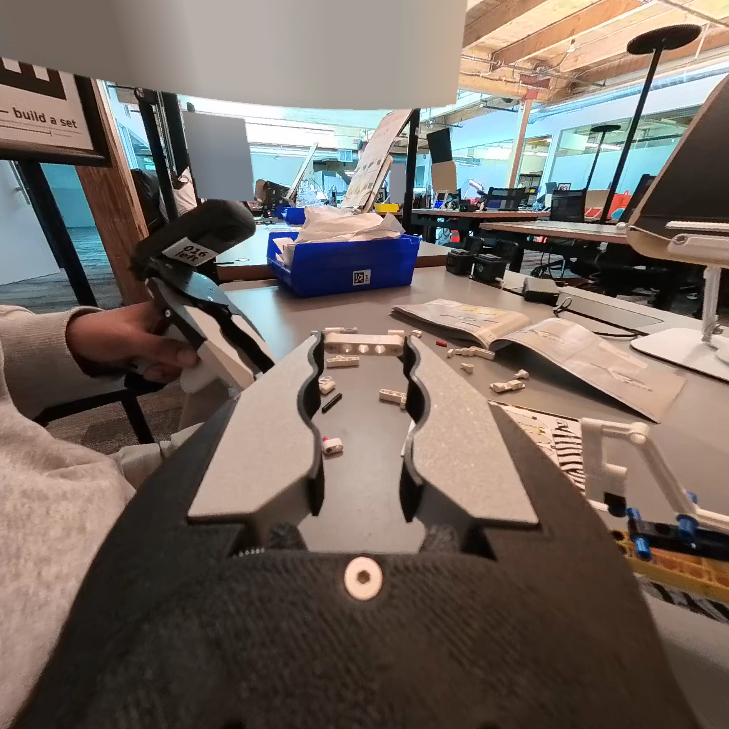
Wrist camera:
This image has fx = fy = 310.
Input: Please tell me the depth of the blue bin near (343, 262) as seen from the camera. (Unit: mm) Format: JSON
Output: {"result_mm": 611}
Input: What depth would a depth sensor at the camera report for the white holed beam near (363, 343) (mm)? Format: JSON
Output: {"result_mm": 150}
Input: Going by depth from the camera, is the spot at (320, 535) the nearer one relative to the laptop stand near (695, 346)? Format: JSON
Output: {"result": true}
Input: Range to the open instruction booklet near (515, 338) (mm)? Format: JSON
Output: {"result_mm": 377}
Input: How far is the spot at (10, 510) from me, looking through this camera (mm)? Format: JSON
Output: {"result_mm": 154}
